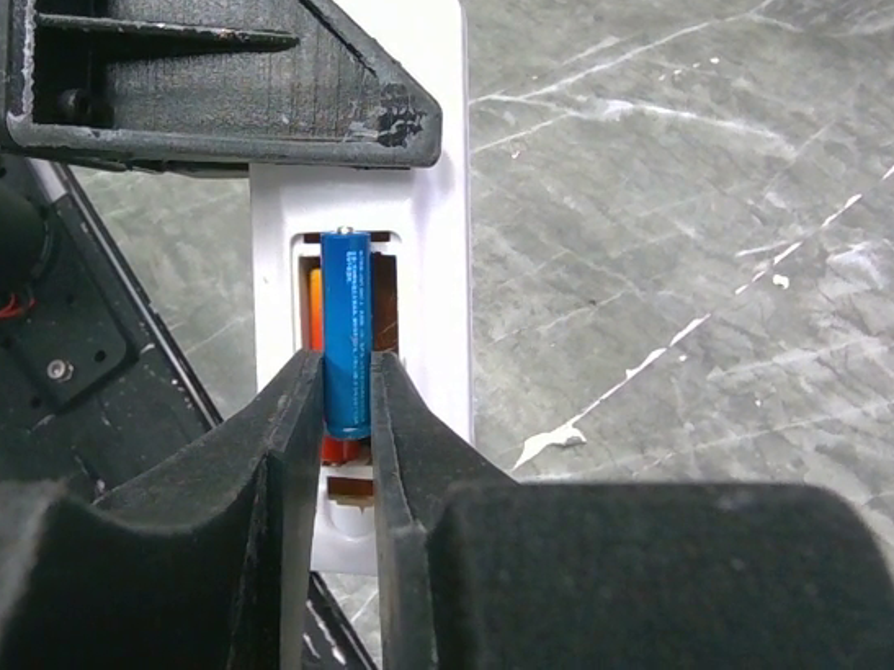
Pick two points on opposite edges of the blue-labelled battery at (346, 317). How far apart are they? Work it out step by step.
True size ~ 4.1 cm
Endpoints: (345, 232), (349, 438)
Apparent size = sqrt((349 - 345)**2 + (438 - 232)**2) = 206 px
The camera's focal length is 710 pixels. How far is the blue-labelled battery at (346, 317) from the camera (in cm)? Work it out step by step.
Distance from the camera = focal length * true size / apparent size = 710 * 4.1 / 206 = 14.1 cm
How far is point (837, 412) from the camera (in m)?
0.31
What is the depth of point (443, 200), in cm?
14.8
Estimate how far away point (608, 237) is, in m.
0.36
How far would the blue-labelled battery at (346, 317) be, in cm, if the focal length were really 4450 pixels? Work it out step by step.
Distance from the camera = focal length * true size / apparent size = 4450 * 4.1 / 206 = 88.6 cm
